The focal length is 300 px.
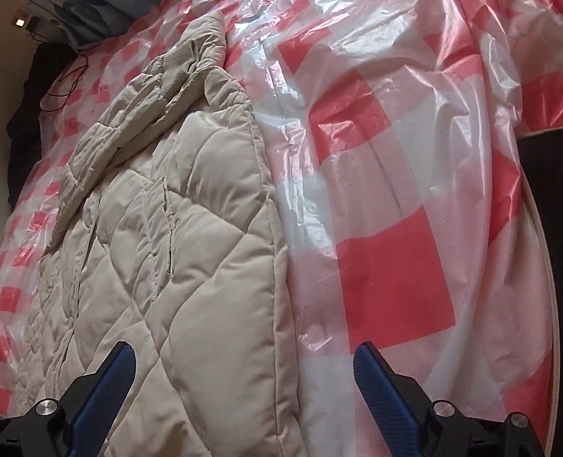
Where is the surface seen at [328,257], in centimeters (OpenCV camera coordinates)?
(2.5, 1.5, 15.9)

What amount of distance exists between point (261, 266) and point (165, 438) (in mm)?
109

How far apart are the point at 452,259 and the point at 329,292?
0.064m

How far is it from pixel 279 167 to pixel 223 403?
157 mm

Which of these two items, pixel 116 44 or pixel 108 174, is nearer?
pixel 108 174

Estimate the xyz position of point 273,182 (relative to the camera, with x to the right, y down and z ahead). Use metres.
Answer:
(-0.005, -0.032, 0.211)

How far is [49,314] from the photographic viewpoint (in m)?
0.320

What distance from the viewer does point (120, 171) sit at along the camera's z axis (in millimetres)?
368

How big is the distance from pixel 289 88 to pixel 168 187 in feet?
0.472

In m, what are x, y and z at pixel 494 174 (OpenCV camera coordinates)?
(0.091, -0.026, 0.105)

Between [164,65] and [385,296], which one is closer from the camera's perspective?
[385,296]

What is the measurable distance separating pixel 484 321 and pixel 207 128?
24.6cm

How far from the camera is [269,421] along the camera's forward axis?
0.108 metres

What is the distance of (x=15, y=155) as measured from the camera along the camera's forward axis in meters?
0.715

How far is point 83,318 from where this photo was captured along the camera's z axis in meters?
0.252

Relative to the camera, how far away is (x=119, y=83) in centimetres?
67.6

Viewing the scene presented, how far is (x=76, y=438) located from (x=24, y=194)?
952 millimetres

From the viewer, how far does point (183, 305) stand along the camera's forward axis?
0.166 m

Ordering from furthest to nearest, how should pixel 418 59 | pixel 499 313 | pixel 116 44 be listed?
pixel 116 44
pixel 418 59
pixel 499 313

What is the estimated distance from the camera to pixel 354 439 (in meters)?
0.107

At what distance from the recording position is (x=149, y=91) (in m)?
0.357

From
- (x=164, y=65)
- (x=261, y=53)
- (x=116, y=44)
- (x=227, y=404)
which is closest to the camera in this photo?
(x=227, y=404)

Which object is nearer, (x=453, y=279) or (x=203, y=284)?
(x=453, y=279)
